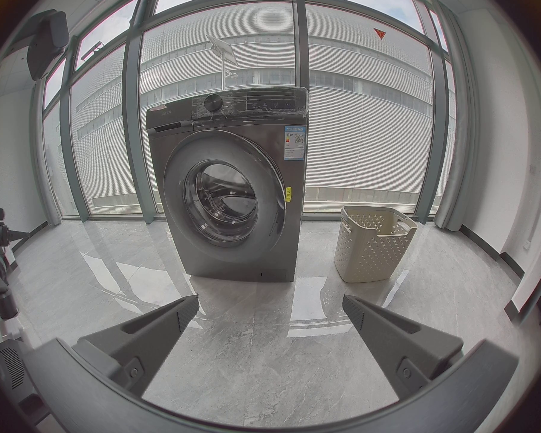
[request] What's the distance from my viewpoint to the spot at x=236, y=250?
A. 28.5 centimetres B. 43.6 centimetres C. 66.7 centimetres
[reply] C
[request] Seen from the camera, which is farther off, the spot at x=304, y=207 or the spot at x=318, y=335?
A. the spot at x=318, y=335 B. the spot at x=304, y=207
[reply] B
[request] Determine whether the spot at x=167, y=244 or the spot at x=270, y=231 is closer to the camera.
A. the spot at x=270, y=231 B. the spot at x=167, y=244
[reply] A
[request] depth of the spot at x=313, y=87
A. 46.1 centimetres B. 91.7 centimetres
[reply] B
[request] At what distance from the camera does the spot at x=314, y=238 appear?
A. 113.4 centimetres B. 248.5 centimetres
[reply] A
[request] Could you tell me how far apart the spot at x=313, y=87 and the spot at x=236, y=250 really are?
A. 224.0 centimetres B. 121.5 centimetres C. 65.9 centimetres
[reply] B
